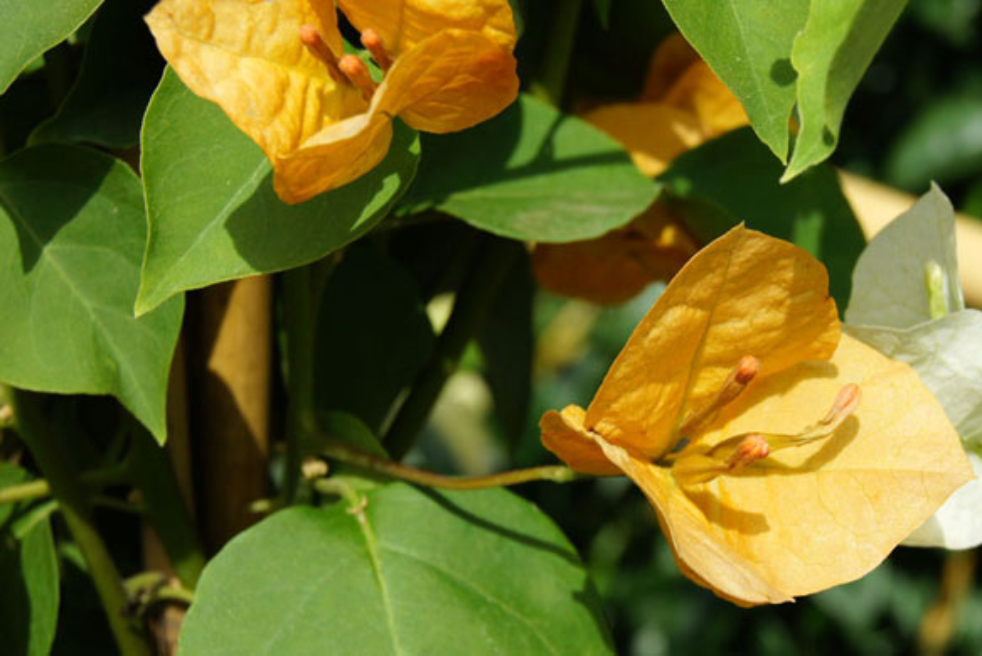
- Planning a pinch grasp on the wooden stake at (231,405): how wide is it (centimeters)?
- 1.1 cm
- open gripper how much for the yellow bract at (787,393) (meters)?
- 0.034 m
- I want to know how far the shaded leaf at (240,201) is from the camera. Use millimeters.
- 232 mm
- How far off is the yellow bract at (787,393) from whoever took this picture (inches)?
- 9.7 in
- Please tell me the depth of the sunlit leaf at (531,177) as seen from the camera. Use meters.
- 0.282 m
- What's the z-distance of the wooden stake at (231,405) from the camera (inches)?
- 11.3 in
